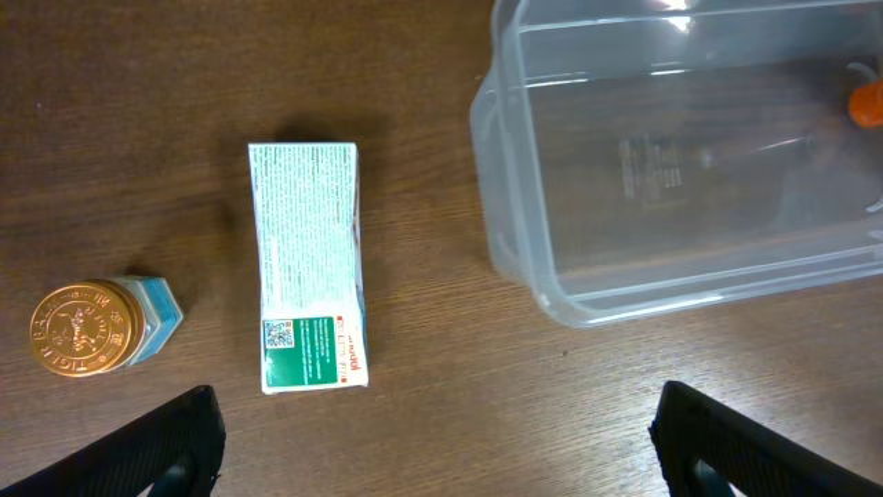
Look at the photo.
How far past the fingertips, in the pointing direction, is the gold lid at (x=84, y=322)? Reply in plain English. Answer: Looks like 77 mm.
In order to align with the gold lid at (x=84, y=322), should the arm translate left or right? Reply in plain English. Answer: Hmm, left.
How far must the jaws travel forward to reach the level of the white-and-green carton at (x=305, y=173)? Reply in plain English. Answer: Approx. 137 mm.
Figure out whether the white-and-green carton lies left or right of the hand. Reply in plain English. Answer: Left.
